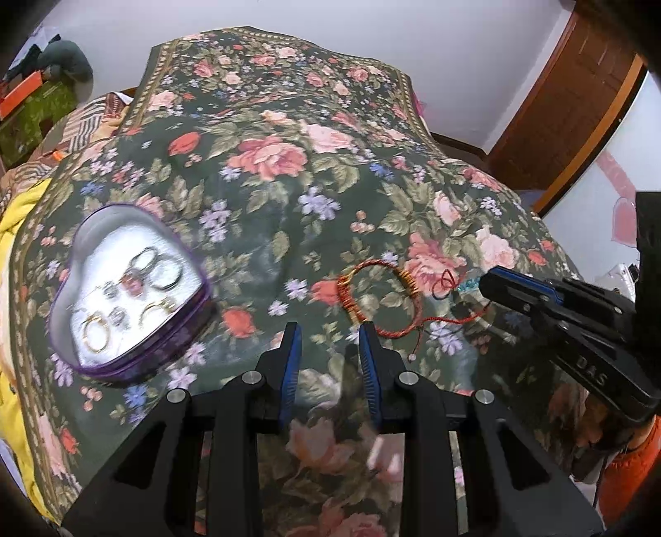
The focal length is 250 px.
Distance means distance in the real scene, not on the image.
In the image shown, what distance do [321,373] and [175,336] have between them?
0.08 m

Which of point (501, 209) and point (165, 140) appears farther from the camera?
point (501, 209)

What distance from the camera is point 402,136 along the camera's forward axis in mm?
516

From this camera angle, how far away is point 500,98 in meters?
1.34

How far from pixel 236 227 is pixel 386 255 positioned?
0.11m

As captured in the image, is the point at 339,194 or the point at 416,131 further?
the point at 416,131

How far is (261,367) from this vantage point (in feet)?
0.27

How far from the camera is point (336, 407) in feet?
0.40

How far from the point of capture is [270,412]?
0.07m

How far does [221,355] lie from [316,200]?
4.57 inches

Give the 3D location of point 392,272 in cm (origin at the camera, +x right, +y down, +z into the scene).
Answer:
(4.5, 0.4, 18.5)

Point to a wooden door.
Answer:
(578, 91)

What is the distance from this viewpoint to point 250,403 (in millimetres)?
67

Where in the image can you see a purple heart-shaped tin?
(66,289)

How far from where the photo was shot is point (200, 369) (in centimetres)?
11.2

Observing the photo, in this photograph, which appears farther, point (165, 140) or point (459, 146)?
point (459, 146)

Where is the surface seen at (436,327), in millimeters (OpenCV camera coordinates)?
(76, 45, 170)

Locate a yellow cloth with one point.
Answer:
(17, 207)

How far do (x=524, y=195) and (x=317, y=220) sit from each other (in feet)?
5.60

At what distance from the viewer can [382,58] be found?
1.08 meters
